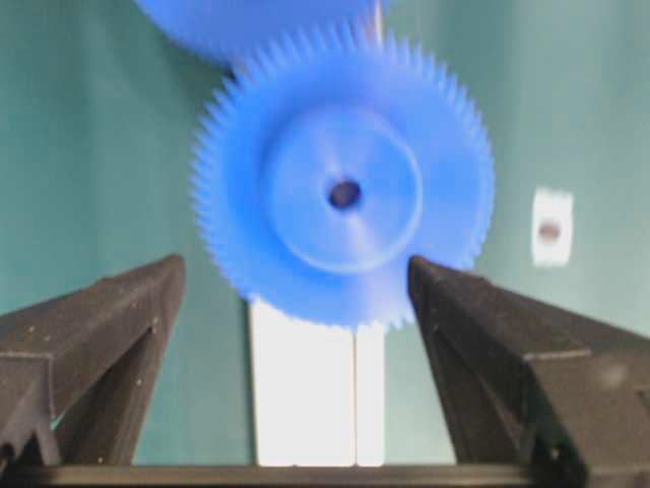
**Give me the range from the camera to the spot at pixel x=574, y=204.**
29.8cm

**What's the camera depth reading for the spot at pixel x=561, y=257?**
30.3cm

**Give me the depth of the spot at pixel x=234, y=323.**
31.5cm

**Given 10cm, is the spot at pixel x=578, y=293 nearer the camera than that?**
no

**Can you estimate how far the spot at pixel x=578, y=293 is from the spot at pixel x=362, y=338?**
10.5cm

